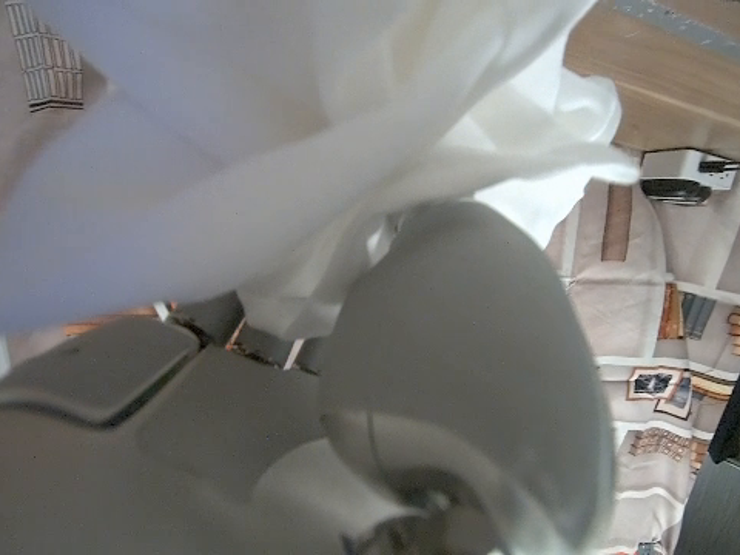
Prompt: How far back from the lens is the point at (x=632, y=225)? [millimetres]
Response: roughly 661 millimetres

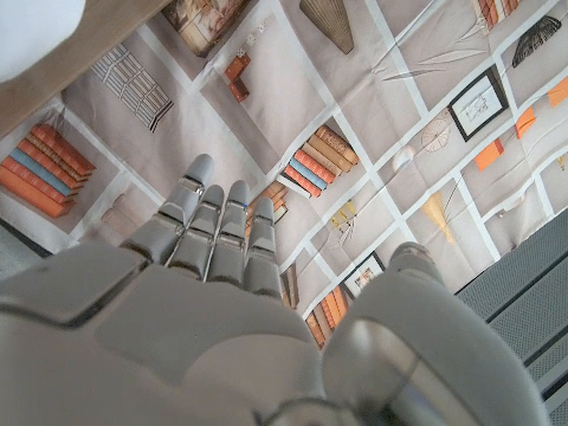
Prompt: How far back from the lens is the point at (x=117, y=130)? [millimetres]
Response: roughly 435 millimetres

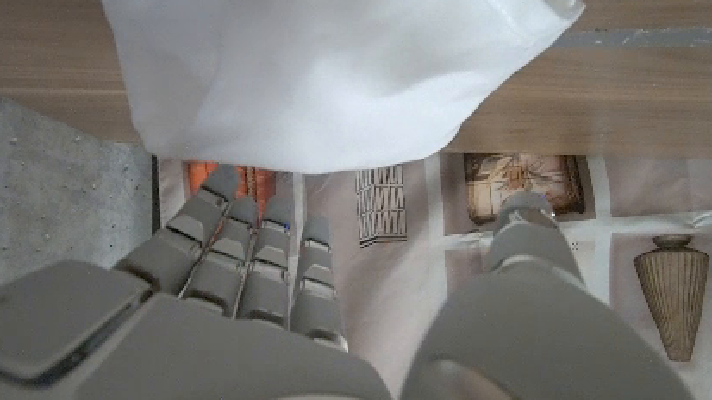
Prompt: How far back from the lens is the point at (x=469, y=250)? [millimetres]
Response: roughly 501 millimetres

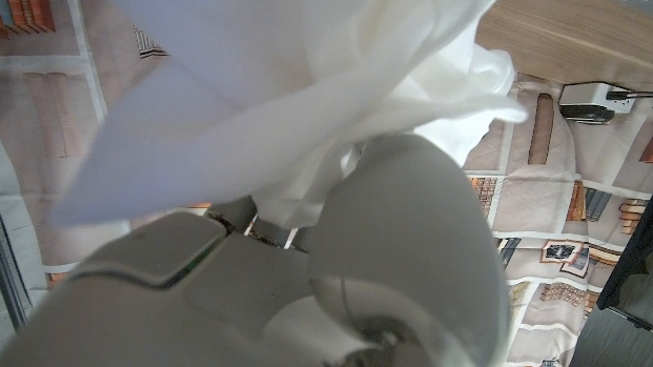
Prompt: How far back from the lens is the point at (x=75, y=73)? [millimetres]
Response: roughly 411 millimetres

